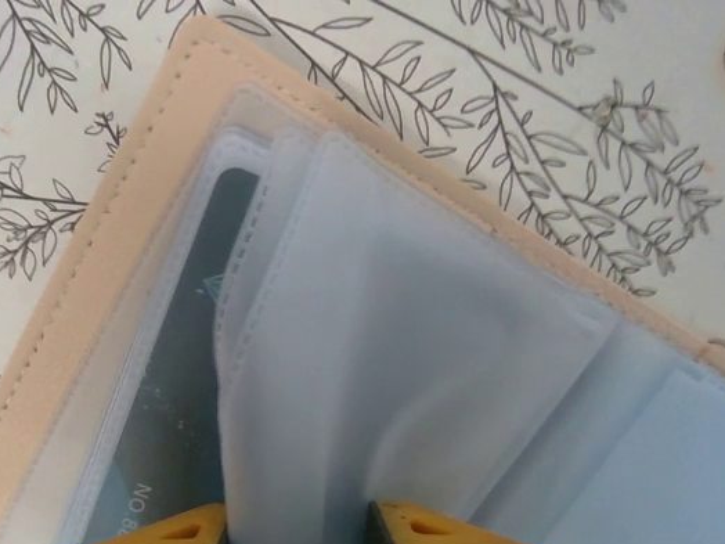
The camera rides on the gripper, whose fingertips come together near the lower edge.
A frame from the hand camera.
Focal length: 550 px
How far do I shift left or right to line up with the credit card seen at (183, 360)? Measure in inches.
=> left by 0.9 inches
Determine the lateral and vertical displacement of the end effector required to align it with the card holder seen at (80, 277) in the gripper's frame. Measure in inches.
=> left by 1.6 inches, up by 1.5 inches
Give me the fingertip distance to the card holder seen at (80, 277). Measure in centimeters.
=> 5.9 centimeters
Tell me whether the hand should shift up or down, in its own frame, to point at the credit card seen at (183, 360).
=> up
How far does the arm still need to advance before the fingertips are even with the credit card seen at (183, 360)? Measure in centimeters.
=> 1.7 centimeters
